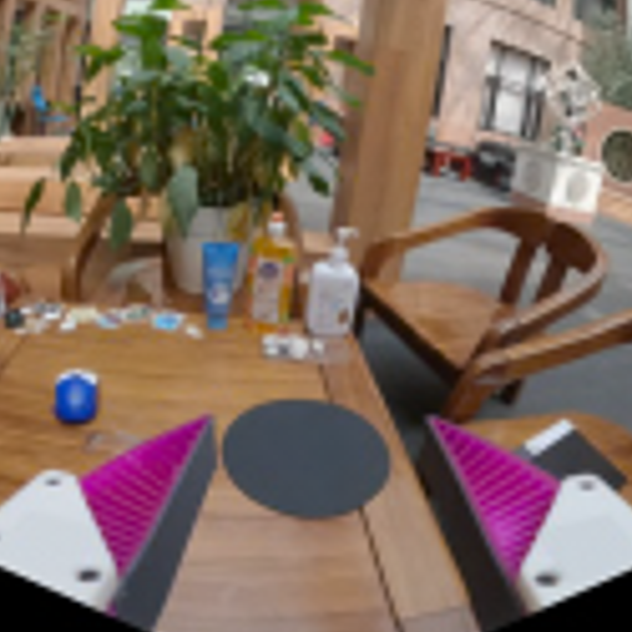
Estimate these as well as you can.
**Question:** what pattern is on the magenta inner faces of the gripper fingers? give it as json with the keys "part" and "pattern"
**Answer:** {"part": "magenta inner faces of the gripper fingers", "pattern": "parallel ridges or stripes"}

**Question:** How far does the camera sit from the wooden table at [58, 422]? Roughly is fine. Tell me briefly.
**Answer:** Roughly 0.5 m from the viewpoint.

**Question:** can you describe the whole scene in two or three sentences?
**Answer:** a two-fingered gripper hovers over a wooden table with a round dark mat, a small blue object, a blue tube, a bottle of amber liquid and a white pump bottle on it. a big leafy plant in a white pot stands behind the table, and there are wooden chairs to the right. further back there's a wooden post, a paved area and a pinkish building with a window.

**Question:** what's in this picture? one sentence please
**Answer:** a gripper with magenta-lined fingers reaches over a wooden table holding a round dark grey mat, a few bottles and some small items, with a leafy potted plant and wooden chairs behind.

